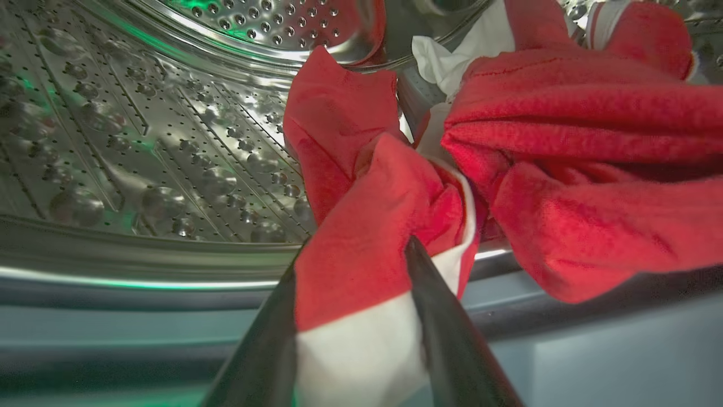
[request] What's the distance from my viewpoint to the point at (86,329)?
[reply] 9.6 centimetres from the camera.
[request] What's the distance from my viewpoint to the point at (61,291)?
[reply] 9.6 centimetres from the camera.
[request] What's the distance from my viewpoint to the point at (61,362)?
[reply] 8.9 centimetres from the camera.
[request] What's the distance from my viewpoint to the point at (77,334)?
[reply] 9.4 centimetres from the camera.
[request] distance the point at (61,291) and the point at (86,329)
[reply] About 1.7 centimetres.
